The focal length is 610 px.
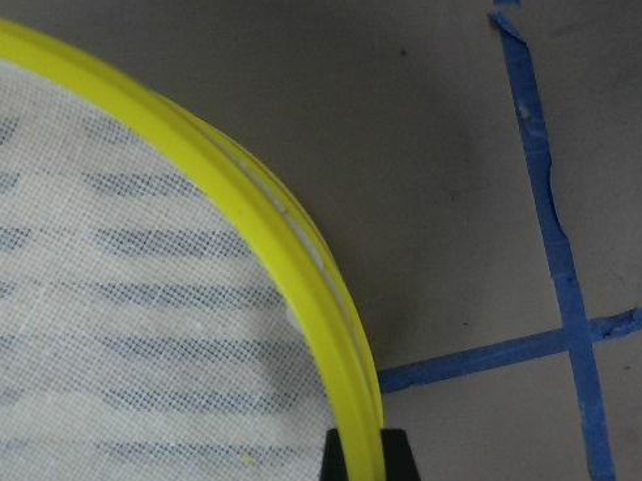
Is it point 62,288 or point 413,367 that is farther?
point 413,367

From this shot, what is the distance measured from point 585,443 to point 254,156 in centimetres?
18.1

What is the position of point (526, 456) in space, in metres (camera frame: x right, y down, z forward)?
(0.086, 0.091, 0.253)

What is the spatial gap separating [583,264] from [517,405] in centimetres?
6.4

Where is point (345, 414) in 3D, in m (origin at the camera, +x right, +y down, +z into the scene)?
(0.005, 0.036, 0.126)

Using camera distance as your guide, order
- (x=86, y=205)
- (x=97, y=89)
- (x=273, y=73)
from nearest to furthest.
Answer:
1. (x=97, y=89)
2. (x=86, y=205)
3. (x=273, y=73)

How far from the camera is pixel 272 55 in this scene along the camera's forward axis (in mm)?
235

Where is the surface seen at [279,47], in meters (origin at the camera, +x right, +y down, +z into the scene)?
(-0.016, -0.074, 0.234)

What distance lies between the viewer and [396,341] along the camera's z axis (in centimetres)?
24.7

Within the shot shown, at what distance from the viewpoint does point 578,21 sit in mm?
234

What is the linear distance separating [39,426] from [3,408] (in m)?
0.013

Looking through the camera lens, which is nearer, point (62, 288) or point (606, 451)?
point (62, 288)

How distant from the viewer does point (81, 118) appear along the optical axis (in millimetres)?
169

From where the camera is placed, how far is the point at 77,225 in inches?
7.08

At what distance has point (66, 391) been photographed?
0.622 ft

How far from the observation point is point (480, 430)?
0.252 meters

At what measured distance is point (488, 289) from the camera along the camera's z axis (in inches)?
9.66

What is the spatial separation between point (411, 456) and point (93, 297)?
0.348 ft

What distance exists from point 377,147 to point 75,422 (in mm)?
146

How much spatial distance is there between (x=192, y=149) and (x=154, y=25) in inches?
5.25

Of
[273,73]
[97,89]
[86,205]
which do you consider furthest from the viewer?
[273,73]

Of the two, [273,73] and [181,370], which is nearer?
[181,370]

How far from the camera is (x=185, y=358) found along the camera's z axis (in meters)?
0.184
